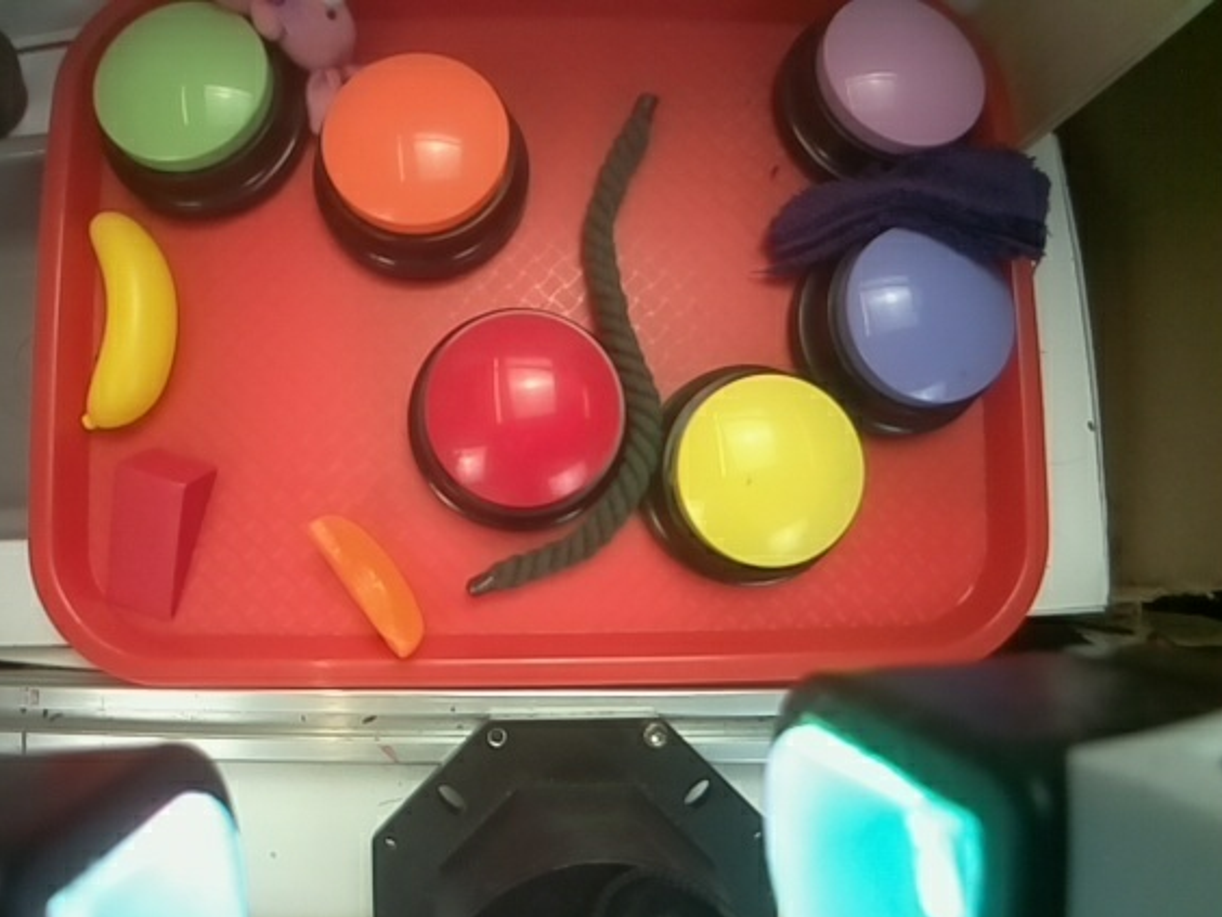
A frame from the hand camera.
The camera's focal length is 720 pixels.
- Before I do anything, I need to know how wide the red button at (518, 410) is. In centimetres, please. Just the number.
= 7.8
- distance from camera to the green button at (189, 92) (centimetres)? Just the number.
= 26.0
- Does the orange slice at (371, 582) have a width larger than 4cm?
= no
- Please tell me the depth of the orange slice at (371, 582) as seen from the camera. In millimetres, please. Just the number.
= 263
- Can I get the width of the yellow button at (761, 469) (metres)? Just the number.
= 0.073
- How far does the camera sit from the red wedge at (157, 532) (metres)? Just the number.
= 0.271
